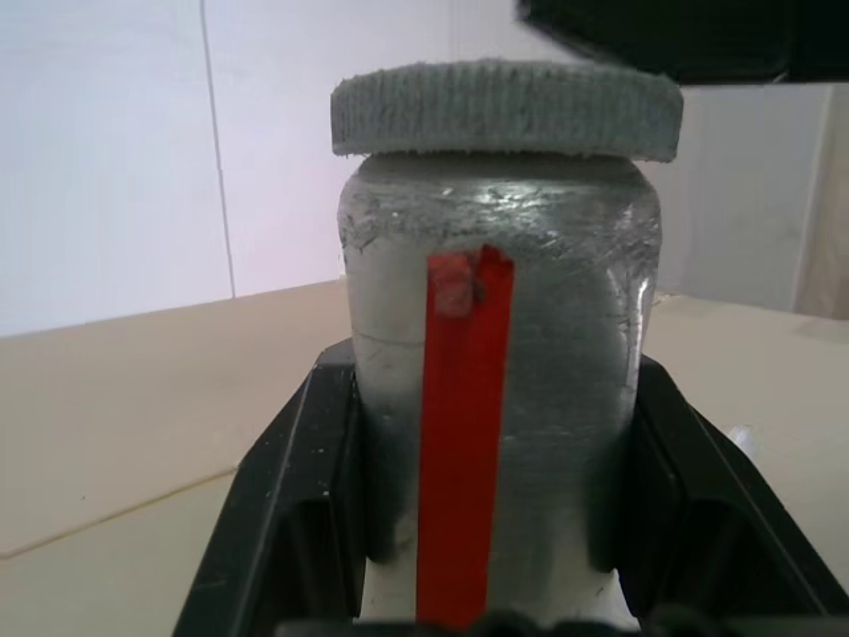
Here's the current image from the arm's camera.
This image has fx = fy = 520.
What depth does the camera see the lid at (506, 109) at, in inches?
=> 2.2 in
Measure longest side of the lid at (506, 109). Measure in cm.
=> 4.3 cm
